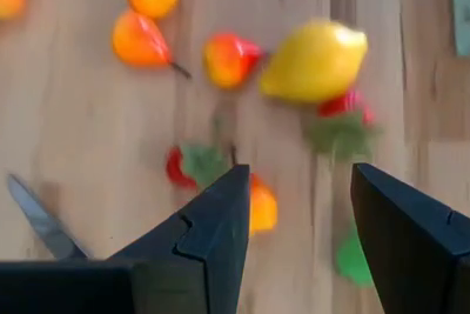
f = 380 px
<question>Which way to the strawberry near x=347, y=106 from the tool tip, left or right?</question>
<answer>Right.</answer>
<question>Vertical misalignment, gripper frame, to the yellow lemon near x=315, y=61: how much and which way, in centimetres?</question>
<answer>1.0 cm up.</answer>
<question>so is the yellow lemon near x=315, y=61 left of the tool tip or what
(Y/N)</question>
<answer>N.</answer>
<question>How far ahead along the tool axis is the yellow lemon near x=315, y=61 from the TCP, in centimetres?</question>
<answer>10.1 cm.</answer>
